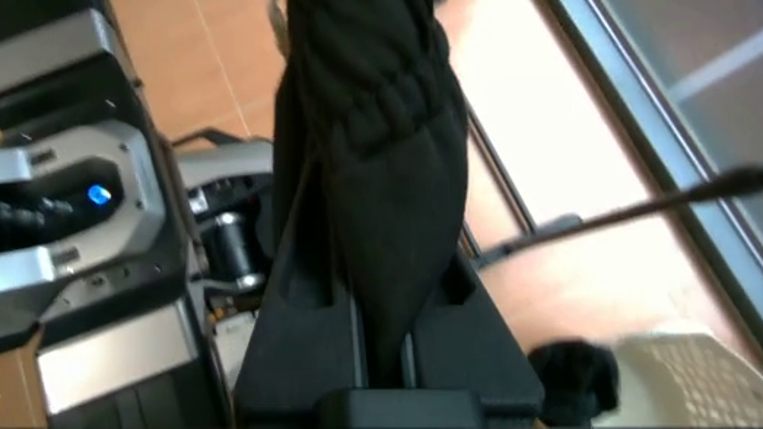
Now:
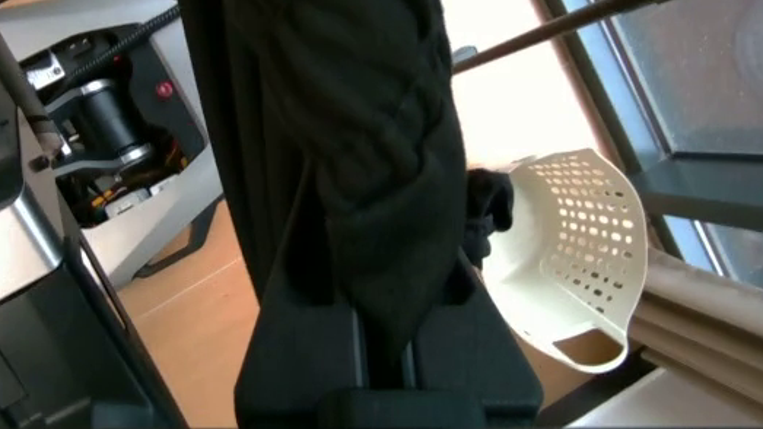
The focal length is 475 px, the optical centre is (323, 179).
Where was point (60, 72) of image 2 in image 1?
[204, 204]
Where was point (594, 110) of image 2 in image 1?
[720, 294]
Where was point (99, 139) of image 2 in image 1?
[222, 263]
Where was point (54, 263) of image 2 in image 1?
[194, 355]
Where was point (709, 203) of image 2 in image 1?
out of view
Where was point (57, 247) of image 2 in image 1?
[198, 343]
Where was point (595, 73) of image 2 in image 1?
[718, 255]
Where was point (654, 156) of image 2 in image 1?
out of view
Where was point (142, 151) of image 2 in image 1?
[255, 279]
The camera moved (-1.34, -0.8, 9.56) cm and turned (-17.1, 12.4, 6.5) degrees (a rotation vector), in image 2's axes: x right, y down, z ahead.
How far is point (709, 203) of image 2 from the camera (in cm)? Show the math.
In image 1: out of view, so can't triangulate
Depth by eye ~ 98.7 cm
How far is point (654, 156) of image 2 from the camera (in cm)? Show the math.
In image 1: out of view, so can't triangulate
Depth by eye ~ 124.0 cm
